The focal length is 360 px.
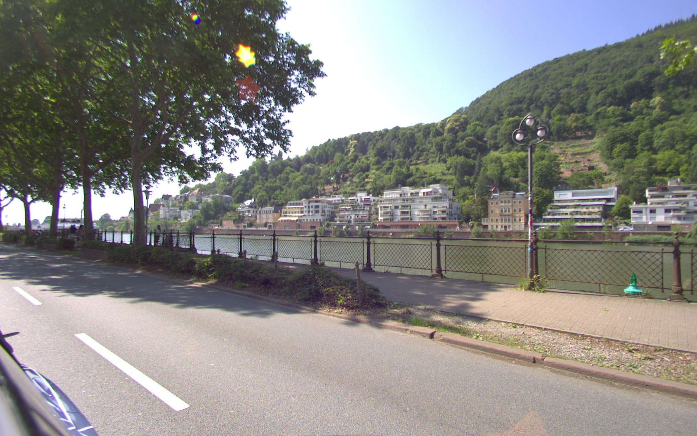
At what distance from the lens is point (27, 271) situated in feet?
40.7

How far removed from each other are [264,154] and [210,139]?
526 centimetres

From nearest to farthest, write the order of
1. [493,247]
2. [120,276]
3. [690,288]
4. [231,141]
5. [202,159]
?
[690,288]
[493,247]
[120,276]
[231,141]
[202,159]

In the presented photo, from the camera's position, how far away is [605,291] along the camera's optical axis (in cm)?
774

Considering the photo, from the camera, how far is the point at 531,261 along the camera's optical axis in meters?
8.12

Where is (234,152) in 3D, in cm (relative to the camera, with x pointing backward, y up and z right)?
(-2480, 431, -741)

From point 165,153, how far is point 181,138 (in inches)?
70.4

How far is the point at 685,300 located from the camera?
674 cm

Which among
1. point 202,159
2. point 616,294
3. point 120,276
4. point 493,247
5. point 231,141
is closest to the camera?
point 616,294

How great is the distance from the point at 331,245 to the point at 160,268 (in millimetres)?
5990

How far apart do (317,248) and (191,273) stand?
4381 mm

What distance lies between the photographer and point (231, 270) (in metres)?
9.79

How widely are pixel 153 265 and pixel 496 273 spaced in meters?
11.6

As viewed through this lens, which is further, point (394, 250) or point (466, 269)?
point (394, 250)

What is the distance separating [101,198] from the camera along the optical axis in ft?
167

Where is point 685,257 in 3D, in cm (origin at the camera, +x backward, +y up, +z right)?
(-683, -74, 646)

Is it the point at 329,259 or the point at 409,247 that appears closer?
the point at 409,247

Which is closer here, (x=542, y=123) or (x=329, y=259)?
(x=542, y=123)

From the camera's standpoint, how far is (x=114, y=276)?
1167 cm

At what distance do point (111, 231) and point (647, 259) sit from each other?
126 ft

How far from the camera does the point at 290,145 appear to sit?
880 inches

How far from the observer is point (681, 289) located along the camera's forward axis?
683 cm

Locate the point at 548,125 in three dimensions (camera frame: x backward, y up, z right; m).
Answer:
(-7.96, 1.96, 4.52)
